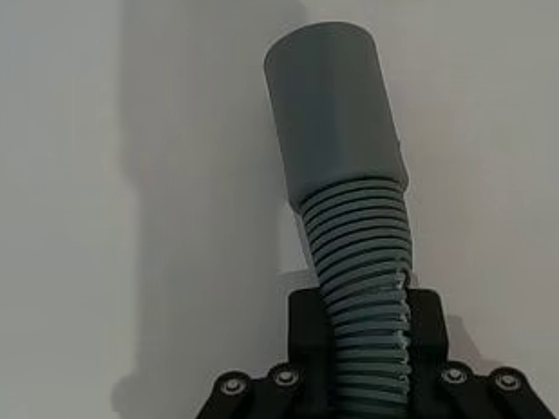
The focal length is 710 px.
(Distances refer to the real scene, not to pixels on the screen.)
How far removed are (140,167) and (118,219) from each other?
15 mm

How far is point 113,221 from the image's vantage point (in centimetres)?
18.3

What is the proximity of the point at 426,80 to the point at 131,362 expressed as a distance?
104 mm

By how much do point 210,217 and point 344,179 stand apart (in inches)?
1.49

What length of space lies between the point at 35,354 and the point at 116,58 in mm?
79

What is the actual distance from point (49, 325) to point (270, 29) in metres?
0.10

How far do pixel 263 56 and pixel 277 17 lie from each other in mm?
12

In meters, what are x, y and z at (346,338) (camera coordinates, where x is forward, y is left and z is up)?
(0.161, -0.015, -0.030)

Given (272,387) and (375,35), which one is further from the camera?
(375,35)

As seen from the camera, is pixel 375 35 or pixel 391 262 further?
pixel 375 35

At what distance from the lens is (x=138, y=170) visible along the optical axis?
0.611 ft

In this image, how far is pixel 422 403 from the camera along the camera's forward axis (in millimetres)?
149

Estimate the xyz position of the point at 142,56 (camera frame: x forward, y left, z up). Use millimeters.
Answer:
(194, 36, 40)

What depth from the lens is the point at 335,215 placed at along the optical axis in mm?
166

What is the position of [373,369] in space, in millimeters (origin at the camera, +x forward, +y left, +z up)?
(157, -21, -36)

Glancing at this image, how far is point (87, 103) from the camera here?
0.19 metres

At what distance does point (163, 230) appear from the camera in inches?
7.19

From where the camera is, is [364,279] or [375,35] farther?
[375,35]

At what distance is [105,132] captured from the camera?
0.19 m

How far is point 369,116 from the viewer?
170 mm

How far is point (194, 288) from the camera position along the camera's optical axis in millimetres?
179
